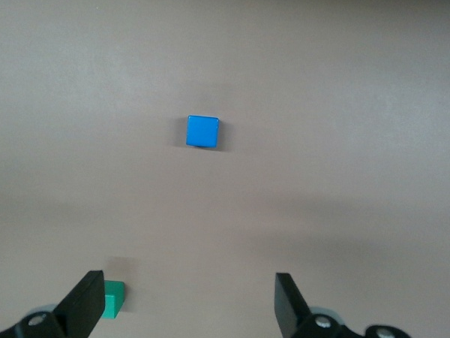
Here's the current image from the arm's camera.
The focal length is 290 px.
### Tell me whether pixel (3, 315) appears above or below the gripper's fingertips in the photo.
below

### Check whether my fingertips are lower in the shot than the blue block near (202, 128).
yes

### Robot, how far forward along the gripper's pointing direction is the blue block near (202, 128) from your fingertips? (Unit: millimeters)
332 millimeters

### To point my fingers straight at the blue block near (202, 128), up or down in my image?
up

